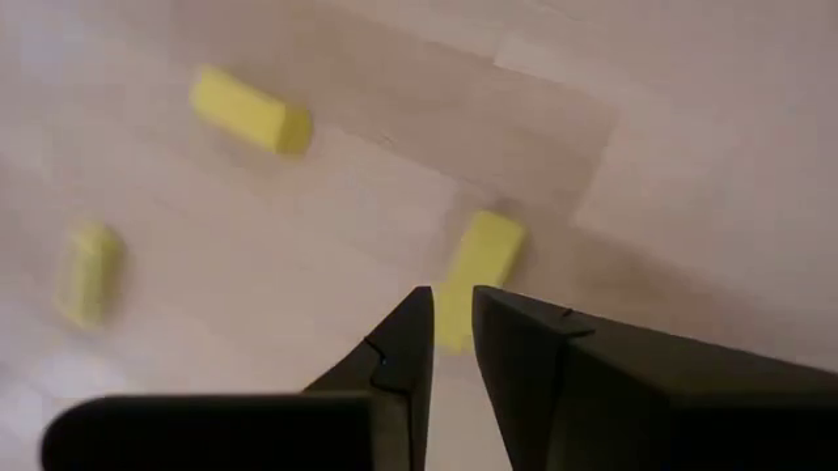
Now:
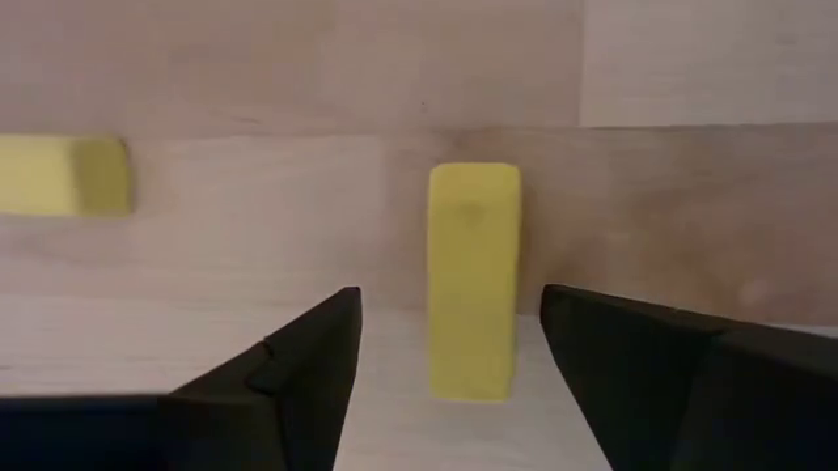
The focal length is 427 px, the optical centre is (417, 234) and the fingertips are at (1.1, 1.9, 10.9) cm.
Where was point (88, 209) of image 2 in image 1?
[281, 150]
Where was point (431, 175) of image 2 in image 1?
[475, 215]
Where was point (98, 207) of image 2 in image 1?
[286, 151]
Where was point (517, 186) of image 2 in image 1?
[518, 240]
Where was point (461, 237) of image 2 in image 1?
[476, 253]
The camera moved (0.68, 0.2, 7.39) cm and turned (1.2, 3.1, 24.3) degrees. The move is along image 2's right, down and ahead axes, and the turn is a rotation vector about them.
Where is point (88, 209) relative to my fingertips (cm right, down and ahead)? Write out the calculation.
Same point in image 1: (281, 150)
Lens distortion: small
With the camera's turn undone = (281, 150) rotated by (-1.2, -3.1, -24.3) degrees = (235, 227)
Shift in x = 235 − 88 = 147 px
Pixels from centre = 235 − 417 = -182 px
Depth = (focal length × move right − pixels from centre × move ahead) / shift = (427 × 0.68 − (-182) × 7.39) / 147 = (290.36 − (-1344.98)) / 147 = 1635.34 / 147 = 11.1 cm
Right of the camera ≈ -8.7 cm
Down from the camera ≈ -0.6 cm
From the fingertips = (right, down, depth) − fingertips = (-8.7, -0.6, 11.1) − (1.1, 1.9, 10.9) = (-9.8, -2.5, 0.2) cm
Is that point where the fingertips would close? no
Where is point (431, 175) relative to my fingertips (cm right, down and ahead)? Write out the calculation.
Same point in image 1: (475, 215)
Lens distortion: small
With the camera's turn undone = (475, 215) rotated by (-1.2, -3.1, -24.3) degrees = (441, 207)
Shift in y = 207 − 175 = 32 px
Pixels from centre = 207 − 234 = -27 px
Depth = (focal length × move down − pixels from centre × move ahead) / shift = (427 × 0.2 − (-27) × 7.39) / 32 = (85.4 − (-199.53)) / 32 = 284.93 / 32 = 8.9 cm
Right of the camera = (x − centre x) × depth / focal length = (431 − 417) × 8.9 / 427 = 0.3 cm
Down from the camera = (y − centre y) × depth / focal length = (175 − 234) × 8.9 / 427 = -1.2 cm
From the fingertips = (right, down, depth) − fingertips = (0.3, -1.2, 8.9) − (1.1, 1.9, 10.9) = (-0.8, -3.1, -2.0) cm
Is that point where the fingertips would close? no
